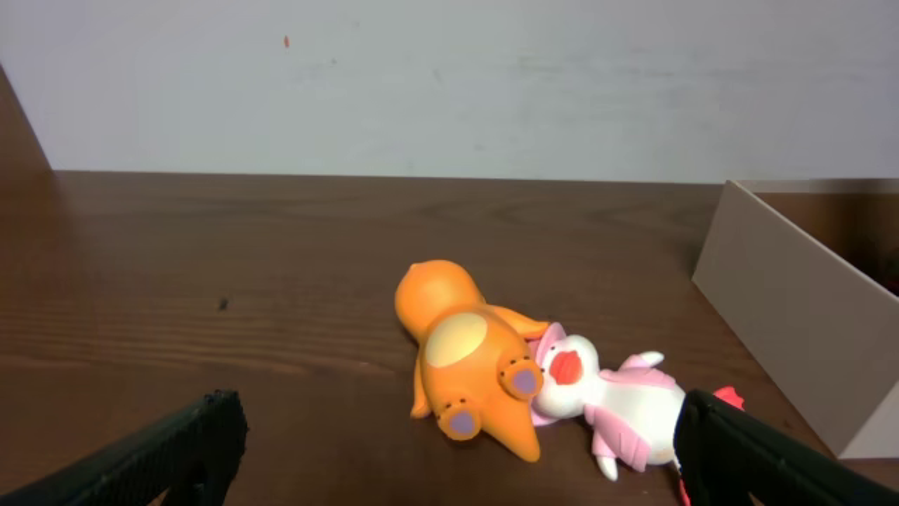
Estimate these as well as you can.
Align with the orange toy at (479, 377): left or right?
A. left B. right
B
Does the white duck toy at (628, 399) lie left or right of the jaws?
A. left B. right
B
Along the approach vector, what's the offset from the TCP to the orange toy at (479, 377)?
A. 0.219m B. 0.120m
B
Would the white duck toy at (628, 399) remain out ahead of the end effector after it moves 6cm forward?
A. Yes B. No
A
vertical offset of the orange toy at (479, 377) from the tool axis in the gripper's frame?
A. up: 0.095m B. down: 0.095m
B
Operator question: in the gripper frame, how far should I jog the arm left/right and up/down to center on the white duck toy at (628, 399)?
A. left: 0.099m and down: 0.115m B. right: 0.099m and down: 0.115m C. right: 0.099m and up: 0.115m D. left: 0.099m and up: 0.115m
B
